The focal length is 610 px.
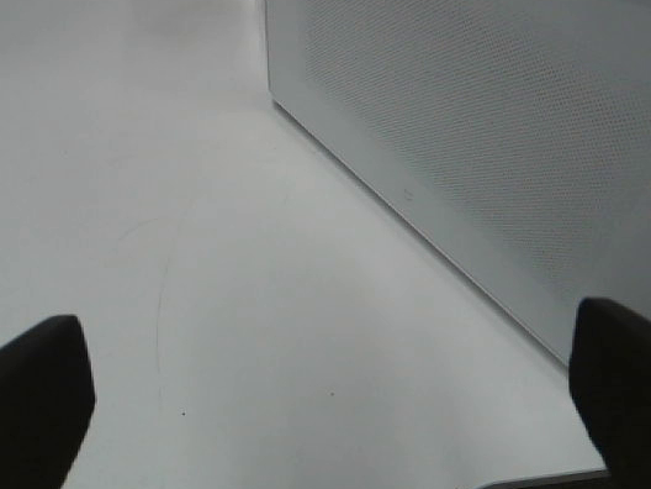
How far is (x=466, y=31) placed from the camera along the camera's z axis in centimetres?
31.7

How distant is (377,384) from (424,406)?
0.105ft

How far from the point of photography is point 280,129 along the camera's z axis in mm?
541

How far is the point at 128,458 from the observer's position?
365mm

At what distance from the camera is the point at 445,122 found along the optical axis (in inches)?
14.50

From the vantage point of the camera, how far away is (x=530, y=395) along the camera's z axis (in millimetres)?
395

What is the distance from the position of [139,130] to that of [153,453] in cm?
28.6

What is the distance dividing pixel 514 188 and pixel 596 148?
0.212ft

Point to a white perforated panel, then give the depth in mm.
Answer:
(497, 127), 334 mm

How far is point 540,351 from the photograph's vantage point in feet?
1.36

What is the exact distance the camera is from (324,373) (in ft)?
1.31

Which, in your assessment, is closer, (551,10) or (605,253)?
(551,10)

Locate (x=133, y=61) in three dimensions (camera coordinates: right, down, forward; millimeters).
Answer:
(-189, -181, 596)

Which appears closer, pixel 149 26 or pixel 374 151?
pixel 374 151

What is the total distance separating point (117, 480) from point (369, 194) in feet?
0.89

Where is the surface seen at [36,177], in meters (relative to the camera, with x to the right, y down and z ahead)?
(-0.234, -0.055, 0.498)

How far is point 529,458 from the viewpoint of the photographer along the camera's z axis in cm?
37.1

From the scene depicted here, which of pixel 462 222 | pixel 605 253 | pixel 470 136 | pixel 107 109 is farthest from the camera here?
pixel 107 109
